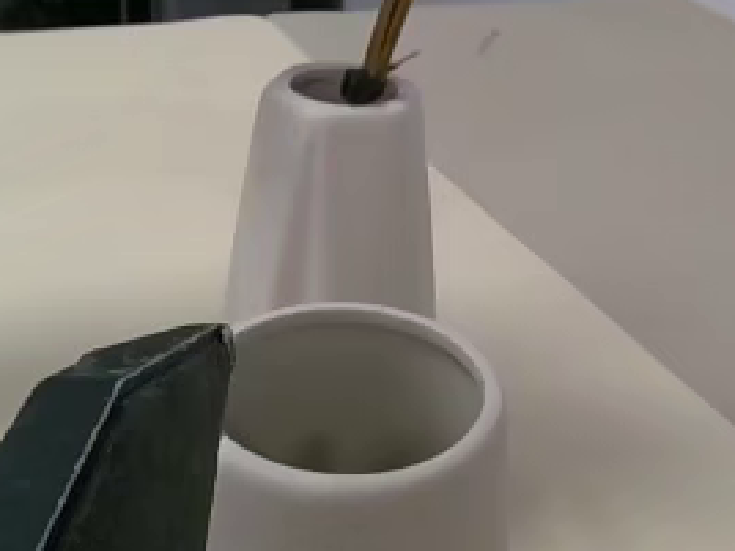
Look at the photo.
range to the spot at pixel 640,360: 451 millimetres
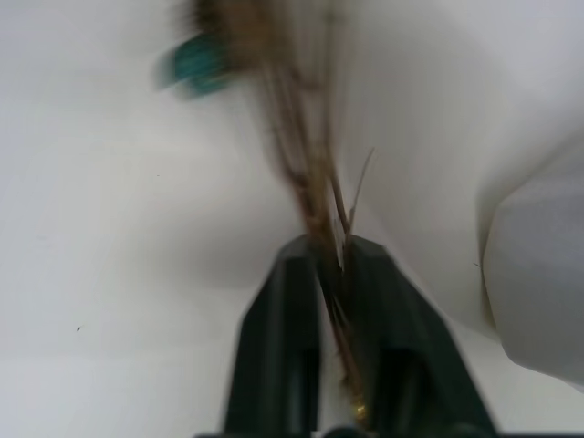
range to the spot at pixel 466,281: 119 millimetres
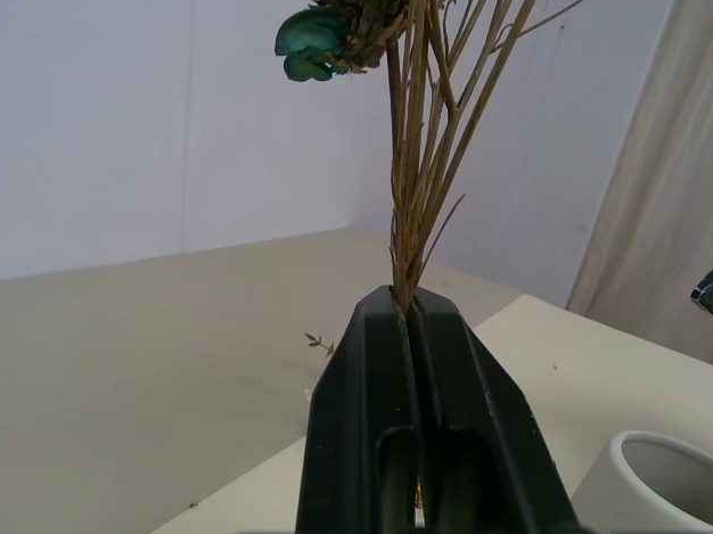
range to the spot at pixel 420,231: 86 millimetres
